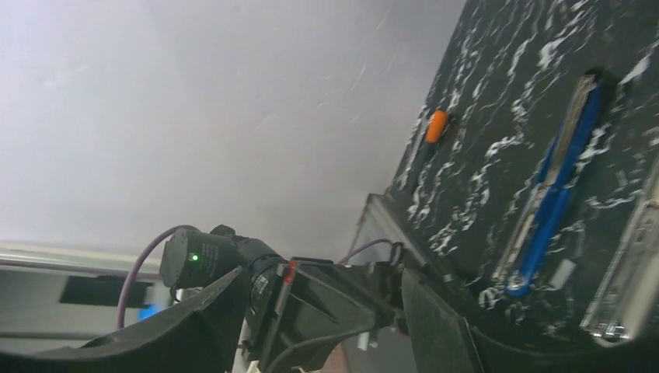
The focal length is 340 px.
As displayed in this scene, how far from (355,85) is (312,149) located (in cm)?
17.7

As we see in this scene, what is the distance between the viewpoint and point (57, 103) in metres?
0.634

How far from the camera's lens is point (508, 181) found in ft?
1.563

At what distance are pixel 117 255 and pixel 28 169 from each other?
260mm

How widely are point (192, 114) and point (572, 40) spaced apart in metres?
0.656

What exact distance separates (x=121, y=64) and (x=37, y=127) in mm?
210

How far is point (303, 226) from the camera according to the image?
2.931ft

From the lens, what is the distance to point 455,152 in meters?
0.588

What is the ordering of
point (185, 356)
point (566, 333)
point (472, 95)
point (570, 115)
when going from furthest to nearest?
point (472, 95) > point (570, 115) > point (566, 333) > point (185, 356)

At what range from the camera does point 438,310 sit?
0.097m

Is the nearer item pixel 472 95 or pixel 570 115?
pixel 570 115

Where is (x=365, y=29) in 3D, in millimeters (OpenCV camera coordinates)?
(73, -332, 695)

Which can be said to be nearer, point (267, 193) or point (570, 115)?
point (570, 115)

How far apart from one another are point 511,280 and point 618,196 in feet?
0.530

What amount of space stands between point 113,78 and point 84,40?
0.072m

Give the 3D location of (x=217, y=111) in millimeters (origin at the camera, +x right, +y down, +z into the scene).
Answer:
(-237, -166, 709)

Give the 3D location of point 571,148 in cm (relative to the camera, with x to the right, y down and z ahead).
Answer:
(28.8, -4.9, 39.8)

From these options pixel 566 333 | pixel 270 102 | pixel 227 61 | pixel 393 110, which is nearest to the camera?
pixel 566 333

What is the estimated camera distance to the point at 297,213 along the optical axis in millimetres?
872

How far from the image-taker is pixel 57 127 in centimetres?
65.4

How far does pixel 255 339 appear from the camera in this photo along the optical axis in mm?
292

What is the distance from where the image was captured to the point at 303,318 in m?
0.271

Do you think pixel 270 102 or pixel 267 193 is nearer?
pixel 270 102
